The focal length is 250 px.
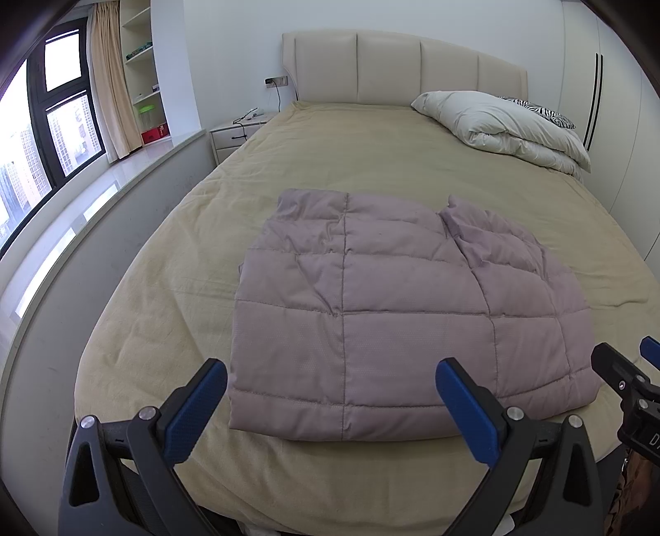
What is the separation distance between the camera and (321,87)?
1311mm

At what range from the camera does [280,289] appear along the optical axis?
0.813 feet

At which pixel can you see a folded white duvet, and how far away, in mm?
(507, 124), 683 mm

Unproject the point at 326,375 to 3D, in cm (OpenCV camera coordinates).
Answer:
(-0.2, 7.3, 19.7)

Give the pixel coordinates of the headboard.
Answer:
[388,68]

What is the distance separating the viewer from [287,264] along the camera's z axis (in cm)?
27.0

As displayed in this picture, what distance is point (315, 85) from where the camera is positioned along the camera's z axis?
130.7 cm

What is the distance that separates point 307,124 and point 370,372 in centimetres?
117.7

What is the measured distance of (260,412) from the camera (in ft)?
0.62

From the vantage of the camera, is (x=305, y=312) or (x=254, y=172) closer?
(x=305, y=312)

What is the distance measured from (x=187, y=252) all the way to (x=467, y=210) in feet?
1.53

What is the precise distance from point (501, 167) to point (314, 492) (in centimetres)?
103.8

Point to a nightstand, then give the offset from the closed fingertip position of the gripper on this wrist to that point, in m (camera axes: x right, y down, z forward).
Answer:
[237, 132], offset (-0.628, -1.085, 1.309)

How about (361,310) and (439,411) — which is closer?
(439,411)

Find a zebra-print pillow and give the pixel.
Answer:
[540,110]

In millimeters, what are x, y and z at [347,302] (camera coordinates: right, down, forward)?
(16, 16, 235)

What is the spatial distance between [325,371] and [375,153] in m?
0.71

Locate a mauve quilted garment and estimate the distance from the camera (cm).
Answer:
[396,313], 22.3 cm

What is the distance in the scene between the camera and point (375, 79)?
4.014ft

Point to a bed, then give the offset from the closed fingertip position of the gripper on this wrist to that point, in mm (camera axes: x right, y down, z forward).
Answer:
(371, 157), offset (127, -417, 553)

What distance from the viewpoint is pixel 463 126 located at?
0.79 metres

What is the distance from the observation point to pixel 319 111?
1.25m

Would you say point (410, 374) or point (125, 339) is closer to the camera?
point (410, 374)
